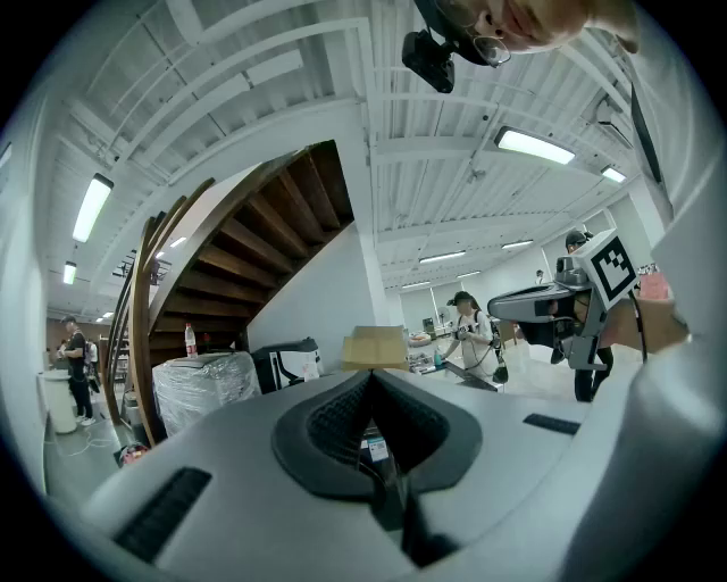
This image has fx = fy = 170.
Which would the camera see as farther away: point (x=356, y=182) or point (x=409, y=176)? Format: JSON -> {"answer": "point (x=409, y=176)"}
Distance from camera: which is greater, point (x=408, y=224) or point (x=227, y=397)? Format: JSON -> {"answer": "point (x=408, y=224)"}
Point (x=224, y=255) — depth in feet? Format: JSON -> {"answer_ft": 3.8}
20 feet: is point (x=397, y=274) farther than that from the camera? Format: JSON -> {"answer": false}
How far does the camera sit from point (x=368, y=197) in feet? Format: JSON -> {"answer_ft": 5.3}
